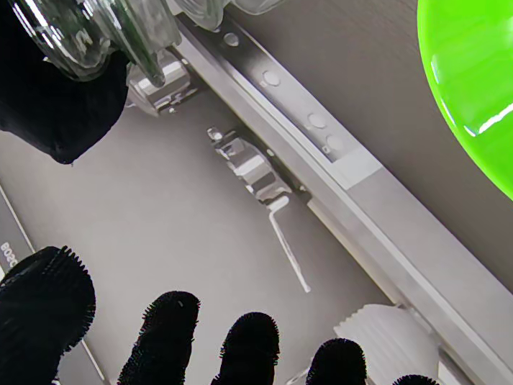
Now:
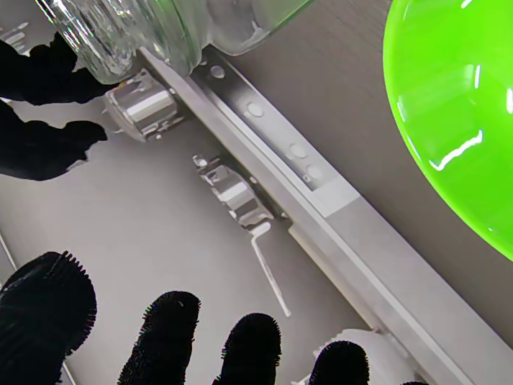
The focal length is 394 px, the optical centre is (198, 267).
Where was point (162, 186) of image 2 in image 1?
[176, 162]
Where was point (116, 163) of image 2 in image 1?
[130, 141]
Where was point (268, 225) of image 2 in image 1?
[286, 199]
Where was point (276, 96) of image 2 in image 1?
[294, 63]
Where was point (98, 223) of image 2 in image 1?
[112, 201]
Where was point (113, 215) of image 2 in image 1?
[127, 193]
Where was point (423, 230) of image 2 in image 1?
[450, 201]
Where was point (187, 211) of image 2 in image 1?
[202, 187]
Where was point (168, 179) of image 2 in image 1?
[182, 154]
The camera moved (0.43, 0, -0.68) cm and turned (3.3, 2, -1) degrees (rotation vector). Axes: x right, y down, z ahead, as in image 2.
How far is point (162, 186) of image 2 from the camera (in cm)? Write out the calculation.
In image 1: (176, 162)
Lens distortion: small
Corrected for the turn = (176, 162) rotated by (-3.3, -2, 1) degrees = (164, 185)
Shift in x = 164 - 162 = 2 px, too small to triangulate
Depth ≈ 55.8 cm
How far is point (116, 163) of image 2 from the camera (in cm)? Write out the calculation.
In image 1: (130, 141)
Lens distortion: small
Corrected for the turn = (130, 141) rotated by (-3.3, -2, 1) degrees = (119, 164)
Shift in x = 119 - 116 = 3 px, too small to triangulate
Depth ≈ 58.5 cm
